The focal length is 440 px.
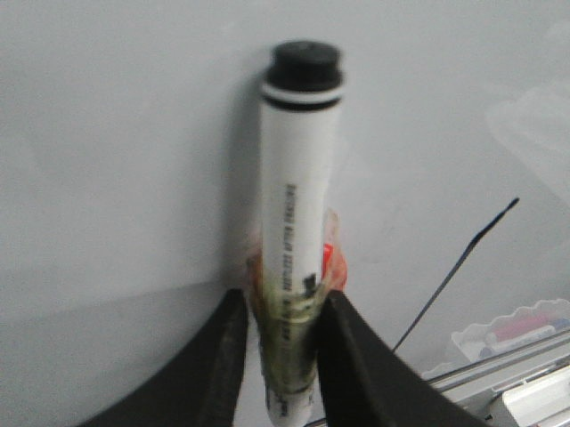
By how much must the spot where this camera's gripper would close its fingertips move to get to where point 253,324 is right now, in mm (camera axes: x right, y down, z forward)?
(-10, 9, 27)

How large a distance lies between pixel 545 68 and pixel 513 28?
23 mm

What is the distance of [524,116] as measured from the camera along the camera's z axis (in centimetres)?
13.6

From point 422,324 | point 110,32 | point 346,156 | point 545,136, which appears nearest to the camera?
point 110,32

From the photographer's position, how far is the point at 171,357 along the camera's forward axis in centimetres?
7.9

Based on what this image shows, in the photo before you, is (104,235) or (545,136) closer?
(104,235)

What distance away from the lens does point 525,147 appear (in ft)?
0.485

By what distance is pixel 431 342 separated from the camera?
9.34 inches

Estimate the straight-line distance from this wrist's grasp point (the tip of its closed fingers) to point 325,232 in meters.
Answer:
0.031

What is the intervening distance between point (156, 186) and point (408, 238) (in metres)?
0.095

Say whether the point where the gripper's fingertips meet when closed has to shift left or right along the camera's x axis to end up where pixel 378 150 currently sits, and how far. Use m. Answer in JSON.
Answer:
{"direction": "right", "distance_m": 0.026}

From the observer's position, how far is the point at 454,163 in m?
0.138

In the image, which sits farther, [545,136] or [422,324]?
[422,324]

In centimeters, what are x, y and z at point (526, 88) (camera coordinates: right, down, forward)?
(6.9, -3.1, 12.8)

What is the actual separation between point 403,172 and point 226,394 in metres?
0.078

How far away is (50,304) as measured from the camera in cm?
10.9

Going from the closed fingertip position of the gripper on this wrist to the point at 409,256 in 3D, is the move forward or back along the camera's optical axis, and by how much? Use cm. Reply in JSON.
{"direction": "forward", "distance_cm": 4.9}

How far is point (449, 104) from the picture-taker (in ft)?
0.391

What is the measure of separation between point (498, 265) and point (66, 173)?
0.187 metres

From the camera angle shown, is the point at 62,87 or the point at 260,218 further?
the point at 260,218

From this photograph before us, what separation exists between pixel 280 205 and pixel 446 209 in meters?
0.086

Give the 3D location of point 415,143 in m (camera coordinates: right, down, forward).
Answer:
(0.037, -0.015, 0.124)

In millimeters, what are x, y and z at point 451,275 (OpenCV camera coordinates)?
(72, 35, 192)

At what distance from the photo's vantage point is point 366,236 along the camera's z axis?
145mm

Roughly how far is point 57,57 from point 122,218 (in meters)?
0.039

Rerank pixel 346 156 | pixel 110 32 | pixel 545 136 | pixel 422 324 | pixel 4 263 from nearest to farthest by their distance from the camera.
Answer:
pixel 110 32 < pixel 4 263 < pixel 346 156 < pixel 545 136 < pixel 422 324

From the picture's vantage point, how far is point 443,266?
18.2 centimetres
